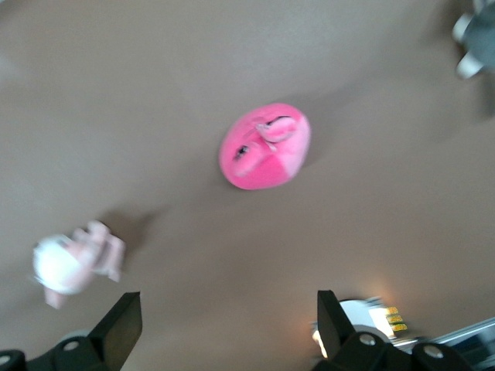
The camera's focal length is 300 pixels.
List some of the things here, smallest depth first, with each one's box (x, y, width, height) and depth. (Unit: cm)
gray plush toy: [452, 0, 43, 79]; 49.5 cm
pink plush toy: [219, 103, 91, 87]; 57.3 cm
white and pink plush toy: [33, 221, 92, 87]; 57.9 cm

